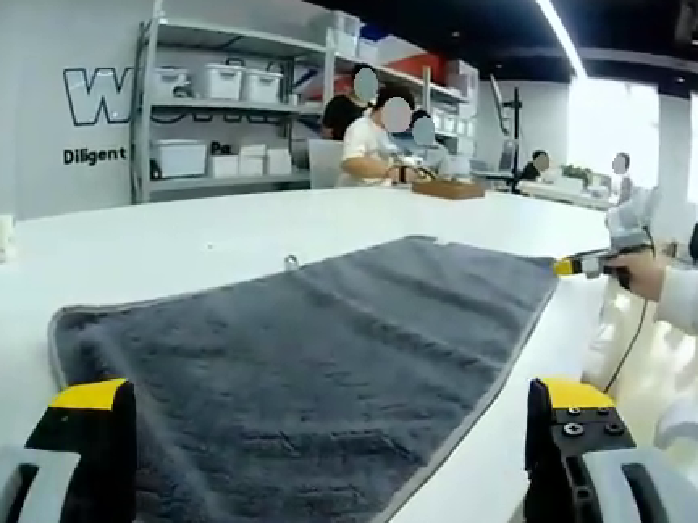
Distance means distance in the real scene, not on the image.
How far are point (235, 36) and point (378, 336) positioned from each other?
2.560m

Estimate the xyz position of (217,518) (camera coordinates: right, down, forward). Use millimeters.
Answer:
(-63, 133, 128)

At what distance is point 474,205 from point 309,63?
8.651 ft

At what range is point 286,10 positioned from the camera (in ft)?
8.973

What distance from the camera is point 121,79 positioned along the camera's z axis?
6.334 ft

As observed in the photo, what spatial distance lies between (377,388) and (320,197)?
3.470 feet

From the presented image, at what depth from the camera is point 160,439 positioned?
0.172 m

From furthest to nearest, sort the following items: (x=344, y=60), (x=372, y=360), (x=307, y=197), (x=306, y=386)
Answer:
1. (x=344, y=60)
2. (x=307, y=197)
3. (x=372, y=360)
4. (x=306, y=386)

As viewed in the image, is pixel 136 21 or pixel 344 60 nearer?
pixel 136 21

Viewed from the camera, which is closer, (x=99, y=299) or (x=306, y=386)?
(x=306, y=386)

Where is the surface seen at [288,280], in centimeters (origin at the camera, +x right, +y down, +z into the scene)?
(-8.1, 2.5, 45.3)

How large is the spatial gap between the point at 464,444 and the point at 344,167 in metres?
1.683

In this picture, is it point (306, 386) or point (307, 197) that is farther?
point (307, 197)

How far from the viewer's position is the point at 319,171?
202.9 centimetres

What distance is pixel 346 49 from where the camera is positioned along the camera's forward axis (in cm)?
273.5

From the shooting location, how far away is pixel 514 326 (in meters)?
0.353

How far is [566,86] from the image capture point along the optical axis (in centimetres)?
458.5

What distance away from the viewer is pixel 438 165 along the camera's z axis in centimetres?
280.5

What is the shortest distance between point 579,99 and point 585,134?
649 millimetres

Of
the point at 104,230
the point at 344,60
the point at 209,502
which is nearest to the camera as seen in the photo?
the point at 209,502

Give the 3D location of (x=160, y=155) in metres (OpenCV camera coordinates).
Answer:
(-1.315, -0.727, 2.057)

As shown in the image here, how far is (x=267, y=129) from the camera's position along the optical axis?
3022 millimetres

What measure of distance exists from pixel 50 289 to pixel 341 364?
42.0cm
